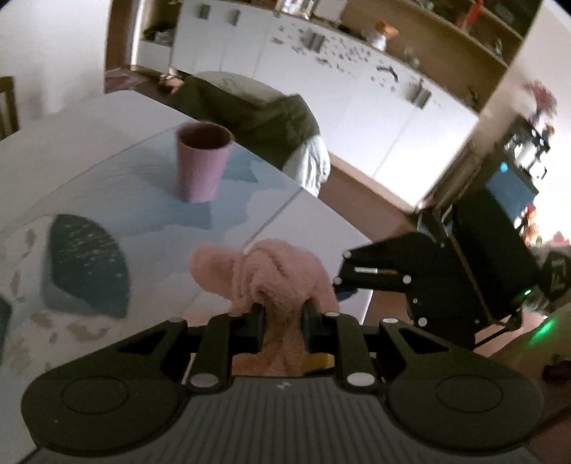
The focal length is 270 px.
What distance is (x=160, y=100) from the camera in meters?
2.014

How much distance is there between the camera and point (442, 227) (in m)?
1.874

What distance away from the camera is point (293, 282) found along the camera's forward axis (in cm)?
14.3

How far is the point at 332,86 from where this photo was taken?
168.9cm

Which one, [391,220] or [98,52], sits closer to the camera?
[98,52]

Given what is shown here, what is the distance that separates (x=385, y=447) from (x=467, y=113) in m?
2.009

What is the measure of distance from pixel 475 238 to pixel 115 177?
47.1cm

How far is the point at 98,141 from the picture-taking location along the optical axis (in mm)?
404

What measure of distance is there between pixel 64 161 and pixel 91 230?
0.193 meters

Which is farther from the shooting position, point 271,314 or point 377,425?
point 271,314

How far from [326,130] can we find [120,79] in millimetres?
2260

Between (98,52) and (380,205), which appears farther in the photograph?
(380,205)

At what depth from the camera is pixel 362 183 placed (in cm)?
205.9

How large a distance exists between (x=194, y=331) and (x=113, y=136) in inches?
20.03

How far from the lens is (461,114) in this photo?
4.518 ft

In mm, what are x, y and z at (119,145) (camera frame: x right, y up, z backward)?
(-311, 178, -416)

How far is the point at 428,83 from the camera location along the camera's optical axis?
4.493 ft

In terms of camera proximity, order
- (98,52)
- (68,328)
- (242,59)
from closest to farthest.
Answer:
(68,328)
(98,52)
(242,59)

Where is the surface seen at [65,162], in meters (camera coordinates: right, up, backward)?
(-0.393, 0.138, -0.349)

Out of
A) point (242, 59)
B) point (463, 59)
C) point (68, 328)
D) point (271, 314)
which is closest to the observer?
point (271, 314)

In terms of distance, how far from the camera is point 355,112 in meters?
1.734

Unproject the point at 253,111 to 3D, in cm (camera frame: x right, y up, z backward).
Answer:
(-8.2, 34.7, -67.1)

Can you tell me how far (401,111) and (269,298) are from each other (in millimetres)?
1900
